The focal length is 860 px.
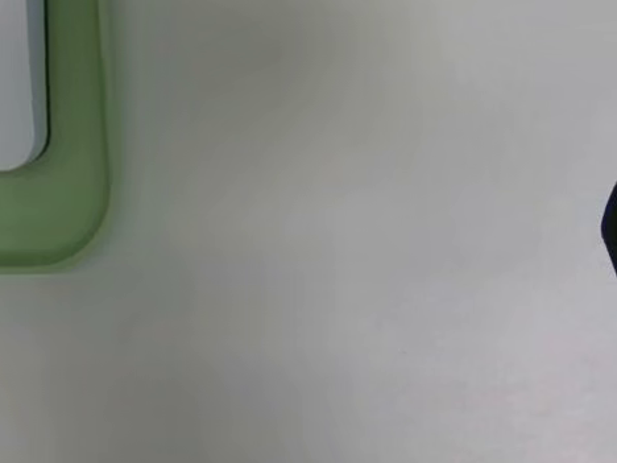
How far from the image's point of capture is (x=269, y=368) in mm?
337

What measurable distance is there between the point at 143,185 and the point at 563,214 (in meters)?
0.158

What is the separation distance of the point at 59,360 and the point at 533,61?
0.217 metres

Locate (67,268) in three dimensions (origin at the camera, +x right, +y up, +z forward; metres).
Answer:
(-0.098, -0.015, 0.340)

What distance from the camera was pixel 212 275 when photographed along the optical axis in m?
0.335

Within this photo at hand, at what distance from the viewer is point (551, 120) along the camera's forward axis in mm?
320

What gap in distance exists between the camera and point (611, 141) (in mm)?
319

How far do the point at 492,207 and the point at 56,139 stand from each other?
0.170 m

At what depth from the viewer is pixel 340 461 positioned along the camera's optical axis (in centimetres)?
33.9

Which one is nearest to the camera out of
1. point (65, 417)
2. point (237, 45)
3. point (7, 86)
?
point (7, 86)

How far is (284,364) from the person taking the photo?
0.337 meters

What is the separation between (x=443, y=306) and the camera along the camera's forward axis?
33.0 centimetres

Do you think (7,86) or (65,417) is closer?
(7,86)

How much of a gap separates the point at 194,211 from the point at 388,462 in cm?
12.3

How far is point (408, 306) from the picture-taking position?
1.085 feet

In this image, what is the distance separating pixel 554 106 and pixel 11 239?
0.215 m

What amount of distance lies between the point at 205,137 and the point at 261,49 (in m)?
0.040

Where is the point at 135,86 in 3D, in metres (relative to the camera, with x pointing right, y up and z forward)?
(-0.068, 0.057, 0.330)

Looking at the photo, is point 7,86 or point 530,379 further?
point 530,379

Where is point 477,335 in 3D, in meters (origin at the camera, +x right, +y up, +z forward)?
(0.062, -0.039, 0.330)

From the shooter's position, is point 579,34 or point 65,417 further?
point 65,417

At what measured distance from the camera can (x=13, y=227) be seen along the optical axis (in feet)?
1.111

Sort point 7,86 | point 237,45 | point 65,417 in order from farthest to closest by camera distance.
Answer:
point 65,417, point 237,45, point 7,86
